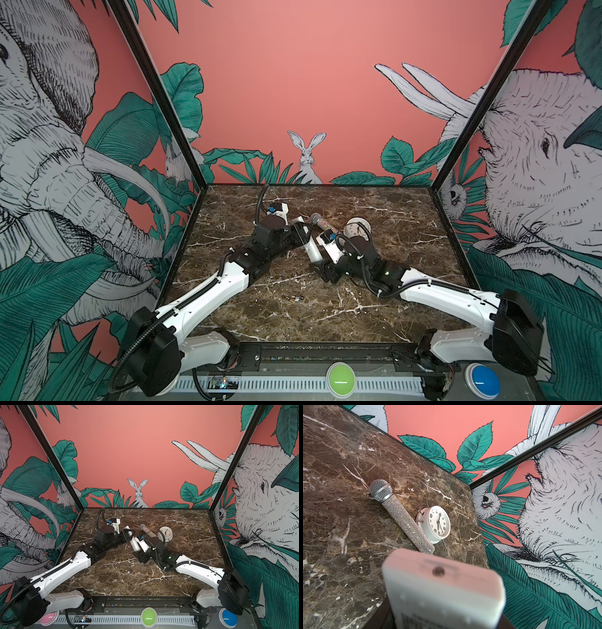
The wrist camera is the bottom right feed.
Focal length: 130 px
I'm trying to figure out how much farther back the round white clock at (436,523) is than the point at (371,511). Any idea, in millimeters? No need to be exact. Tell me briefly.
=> Approximately 112 mm.
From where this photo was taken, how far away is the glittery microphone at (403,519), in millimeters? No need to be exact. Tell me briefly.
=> 311 mm from the camera.
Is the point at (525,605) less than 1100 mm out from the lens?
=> yes
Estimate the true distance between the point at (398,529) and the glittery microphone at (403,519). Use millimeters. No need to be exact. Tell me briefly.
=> Estimated: 39 mm.
